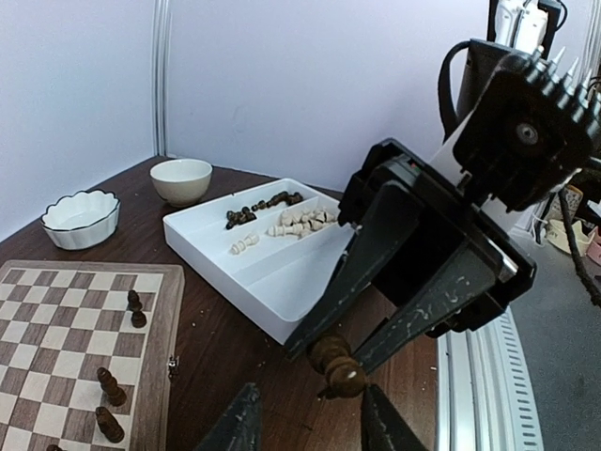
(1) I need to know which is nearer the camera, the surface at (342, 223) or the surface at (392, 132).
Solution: Between the surface at (342, 223) and the surface at (392, 132), the one closer to the camera is the surface at (342, 223).
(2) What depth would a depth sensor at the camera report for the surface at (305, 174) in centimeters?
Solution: The distance from the camera to the surface at (305, 174) comes out to 76.5 centimeters.
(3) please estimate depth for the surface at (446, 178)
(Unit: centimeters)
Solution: In this image, the depth of the surface at (446, 178) is roughly 14.2 centimeters.
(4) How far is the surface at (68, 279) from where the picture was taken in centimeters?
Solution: The surface at (68, 279) appears at a camera distance of 31.2 centimeters.
